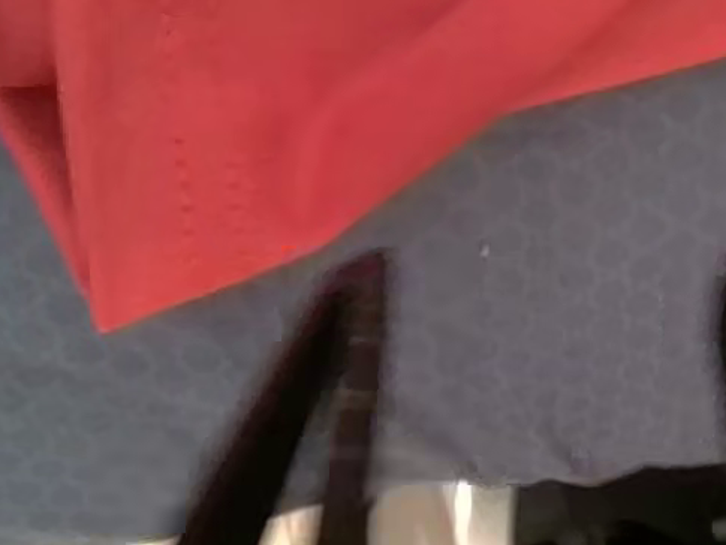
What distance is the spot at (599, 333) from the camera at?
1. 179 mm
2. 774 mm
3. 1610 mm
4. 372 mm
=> 1
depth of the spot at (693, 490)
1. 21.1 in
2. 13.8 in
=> 1
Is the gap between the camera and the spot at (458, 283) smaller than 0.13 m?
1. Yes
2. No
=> 2
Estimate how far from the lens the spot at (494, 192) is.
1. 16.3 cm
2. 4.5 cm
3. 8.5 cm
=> 1
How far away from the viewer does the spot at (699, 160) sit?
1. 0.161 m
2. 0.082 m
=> 1
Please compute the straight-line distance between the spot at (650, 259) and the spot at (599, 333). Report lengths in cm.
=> 1.8 cm
